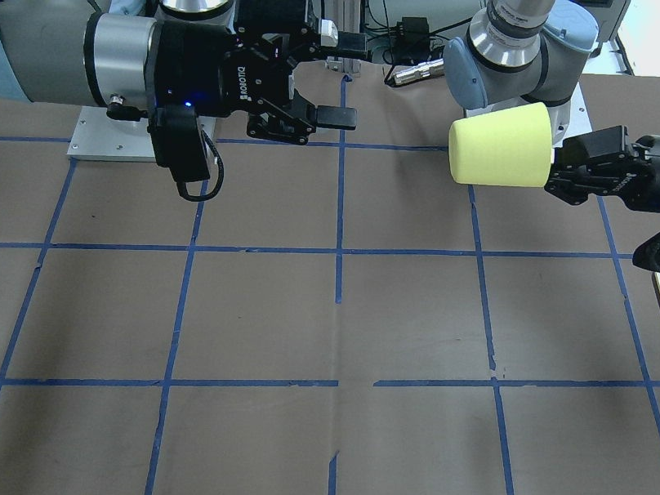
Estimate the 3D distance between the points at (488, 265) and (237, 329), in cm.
42.9
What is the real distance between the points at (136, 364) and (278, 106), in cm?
51.3
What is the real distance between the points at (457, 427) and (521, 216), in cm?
41.6
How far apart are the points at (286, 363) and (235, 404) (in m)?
0.095
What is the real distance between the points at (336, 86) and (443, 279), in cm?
49.7
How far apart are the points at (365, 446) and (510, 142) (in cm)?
47.9
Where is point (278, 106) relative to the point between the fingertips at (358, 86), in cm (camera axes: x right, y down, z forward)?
-7.2, 1.6, 0.5
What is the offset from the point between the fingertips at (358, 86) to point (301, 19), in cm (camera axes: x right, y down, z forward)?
-4.0, -2.4, -7.6
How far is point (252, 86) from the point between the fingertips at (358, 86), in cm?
9.3
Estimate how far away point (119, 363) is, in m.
0.851
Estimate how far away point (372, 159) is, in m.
1.079
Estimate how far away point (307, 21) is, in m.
0.438
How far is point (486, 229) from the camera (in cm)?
100.3
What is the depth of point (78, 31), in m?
0.448
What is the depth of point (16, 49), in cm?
44.3
